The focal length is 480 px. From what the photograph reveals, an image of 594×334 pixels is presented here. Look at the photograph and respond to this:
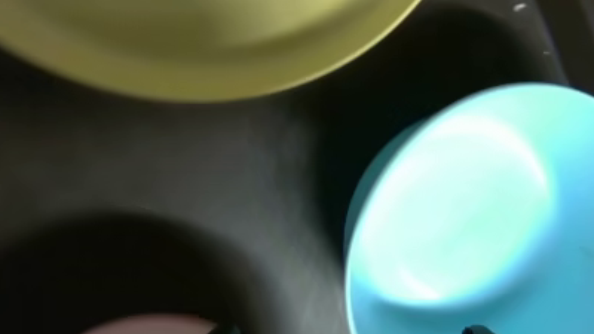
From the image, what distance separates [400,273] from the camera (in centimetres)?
19.2

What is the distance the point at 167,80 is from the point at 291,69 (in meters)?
0.040

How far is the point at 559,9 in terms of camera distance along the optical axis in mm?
186

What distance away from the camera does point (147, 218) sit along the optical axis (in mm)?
175

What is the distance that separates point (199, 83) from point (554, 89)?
111 mm

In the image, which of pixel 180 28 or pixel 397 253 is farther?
pixel 397 253

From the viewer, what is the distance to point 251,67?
0.165 metres

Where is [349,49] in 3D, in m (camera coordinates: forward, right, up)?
(0.158, 0.018, 0.038)

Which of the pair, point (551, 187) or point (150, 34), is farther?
point (551, 187)

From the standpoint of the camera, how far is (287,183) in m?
0.181

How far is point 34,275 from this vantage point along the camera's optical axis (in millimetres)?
173

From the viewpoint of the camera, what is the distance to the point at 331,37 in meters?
0.166

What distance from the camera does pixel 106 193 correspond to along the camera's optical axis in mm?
172

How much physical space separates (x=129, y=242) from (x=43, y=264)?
2.9 cm

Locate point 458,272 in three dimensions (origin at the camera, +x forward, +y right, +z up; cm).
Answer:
(19.6, 6.8, -4.4)

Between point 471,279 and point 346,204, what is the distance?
6.6 centimetres

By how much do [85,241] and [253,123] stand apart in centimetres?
7.1

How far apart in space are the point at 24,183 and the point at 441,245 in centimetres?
15.3

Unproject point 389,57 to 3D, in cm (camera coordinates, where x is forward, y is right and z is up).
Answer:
(17.9, 3.5, 4.1)

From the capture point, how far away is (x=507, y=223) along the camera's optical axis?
195 millimetres

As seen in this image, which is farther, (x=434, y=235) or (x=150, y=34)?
(x=434, y=235)
